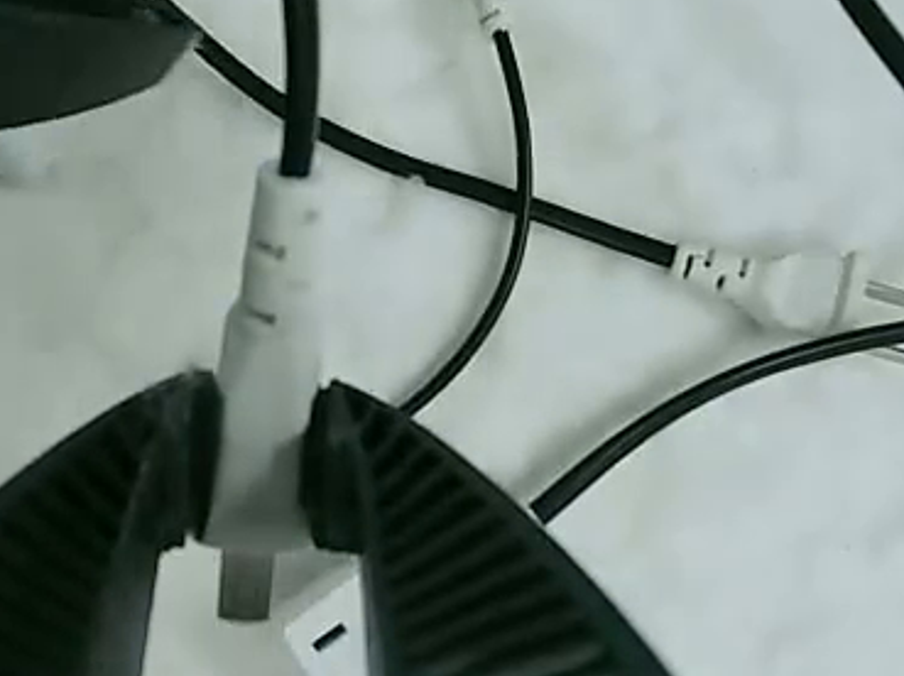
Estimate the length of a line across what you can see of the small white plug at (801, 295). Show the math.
Real size ≈ 1.8 cm
Edges: (800, 333), (803, 253)
Apparent size = √((803 − 800)² + (333 − 253)²) = 80 px
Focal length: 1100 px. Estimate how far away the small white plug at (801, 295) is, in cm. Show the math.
Depth = focal length × real size / apparent size = 1100 × 1.8 / 80 = 24.8 cm
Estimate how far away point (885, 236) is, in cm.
24.6
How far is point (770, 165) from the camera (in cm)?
24.9
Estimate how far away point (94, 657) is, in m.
0.091
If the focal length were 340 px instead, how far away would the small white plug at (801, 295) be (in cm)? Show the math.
Depth = focal length × real size / apparent size = 340 × 1.8 / 80 = 7.7 cm
